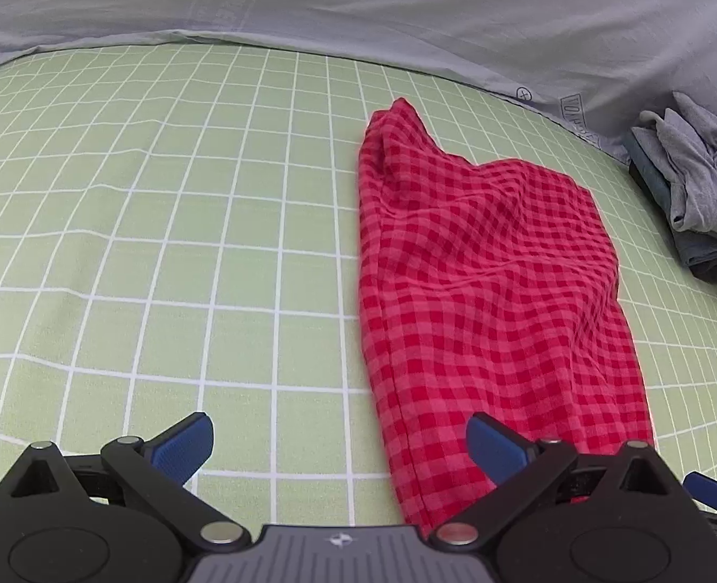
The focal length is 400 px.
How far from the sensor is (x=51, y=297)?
19.4 cm

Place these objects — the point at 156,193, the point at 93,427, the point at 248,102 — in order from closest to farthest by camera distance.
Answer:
the point at 93,427, the point at 156,193, the point at 248,102

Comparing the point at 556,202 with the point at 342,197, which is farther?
the point at 556,202

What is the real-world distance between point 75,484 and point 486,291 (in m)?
0.248

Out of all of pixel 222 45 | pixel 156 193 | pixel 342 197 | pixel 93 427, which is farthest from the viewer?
pixel 222 45

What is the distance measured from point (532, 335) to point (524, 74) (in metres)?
0.501

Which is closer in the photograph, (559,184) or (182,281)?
(182,281)

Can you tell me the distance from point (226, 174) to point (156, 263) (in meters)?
0.100

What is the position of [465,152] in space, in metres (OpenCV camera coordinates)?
(0.118, -0.154, 0.410)

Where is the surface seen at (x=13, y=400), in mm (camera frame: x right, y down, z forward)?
(-191, 57, 152)

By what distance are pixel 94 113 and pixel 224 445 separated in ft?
1.133

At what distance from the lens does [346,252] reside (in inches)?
10.90

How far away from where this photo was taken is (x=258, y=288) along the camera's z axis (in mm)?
241

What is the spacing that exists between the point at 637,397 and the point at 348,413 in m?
0.242

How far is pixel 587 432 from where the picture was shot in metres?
0.222

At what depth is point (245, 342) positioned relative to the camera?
0.218 meters

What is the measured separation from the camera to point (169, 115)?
12.66 inches

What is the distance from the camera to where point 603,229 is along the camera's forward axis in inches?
14.42

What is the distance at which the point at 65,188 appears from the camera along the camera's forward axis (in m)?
0.244

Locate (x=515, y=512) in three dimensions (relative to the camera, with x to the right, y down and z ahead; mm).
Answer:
(30, 41, 62)

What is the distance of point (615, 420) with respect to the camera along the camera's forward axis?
0.237 m

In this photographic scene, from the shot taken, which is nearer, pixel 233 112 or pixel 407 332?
pixel 407 332

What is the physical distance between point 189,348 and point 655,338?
428 millimetres
